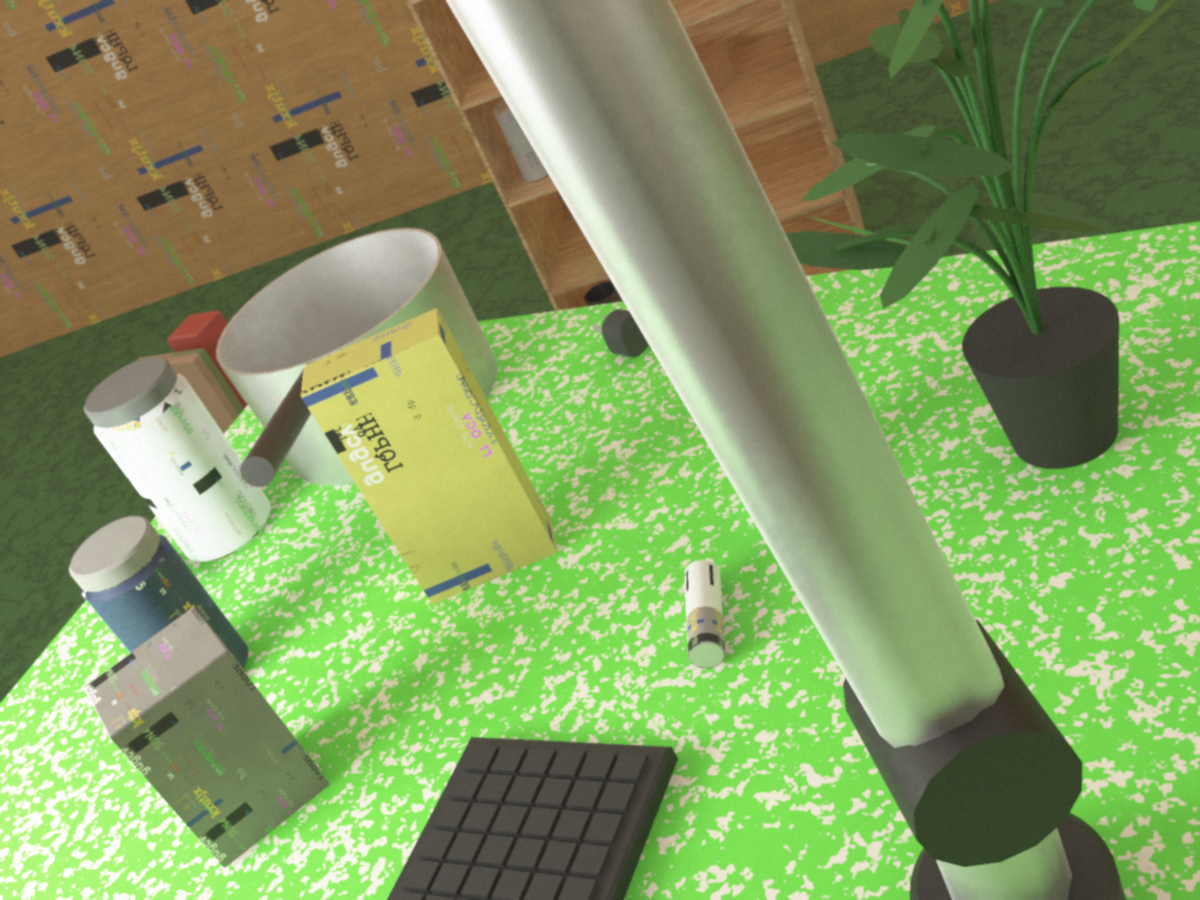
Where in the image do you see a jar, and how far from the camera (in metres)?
(144, 585), 0.874 metres

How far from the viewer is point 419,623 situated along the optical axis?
91.1 cm

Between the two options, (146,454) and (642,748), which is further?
(146,454)

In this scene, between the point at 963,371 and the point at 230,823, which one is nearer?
the point at 230,823

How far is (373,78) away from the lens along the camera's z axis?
10.501 feet

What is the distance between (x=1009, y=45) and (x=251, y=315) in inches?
84.29

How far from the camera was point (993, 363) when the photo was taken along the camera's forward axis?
76.2 cm

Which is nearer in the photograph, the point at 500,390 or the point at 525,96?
the point at 525,96

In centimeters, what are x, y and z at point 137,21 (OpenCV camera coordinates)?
(-106.1, -98.3, 314.8)

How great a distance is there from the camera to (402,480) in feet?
2.839

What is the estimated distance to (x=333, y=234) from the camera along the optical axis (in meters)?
3.450

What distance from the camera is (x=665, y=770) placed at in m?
0.714

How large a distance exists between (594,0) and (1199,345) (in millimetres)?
621

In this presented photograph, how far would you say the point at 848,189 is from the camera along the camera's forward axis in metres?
2.305

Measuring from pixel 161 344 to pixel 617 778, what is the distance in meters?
2.873

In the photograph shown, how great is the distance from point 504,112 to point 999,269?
1.551m

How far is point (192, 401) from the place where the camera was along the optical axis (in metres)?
1.029

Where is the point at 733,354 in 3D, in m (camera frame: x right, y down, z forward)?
(0.037, -0.027, 0.382)
